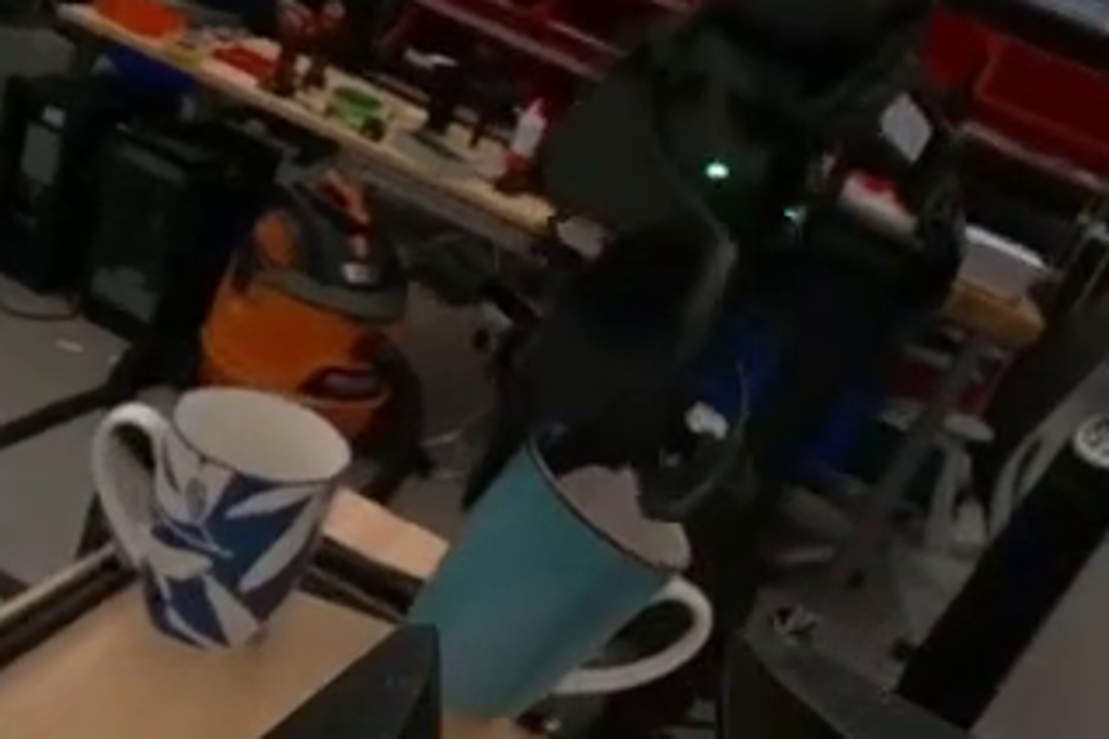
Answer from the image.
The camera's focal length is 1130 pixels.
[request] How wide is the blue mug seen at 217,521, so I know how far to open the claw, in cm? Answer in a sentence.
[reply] The span of the blue mug seen at 217,521 from edge to edge is 11.1 cm.
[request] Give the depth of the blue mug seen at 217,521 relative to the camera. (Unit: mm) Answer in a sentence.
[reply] The distance from the camera to the blue mug seen at 217,521 is 501 mm.
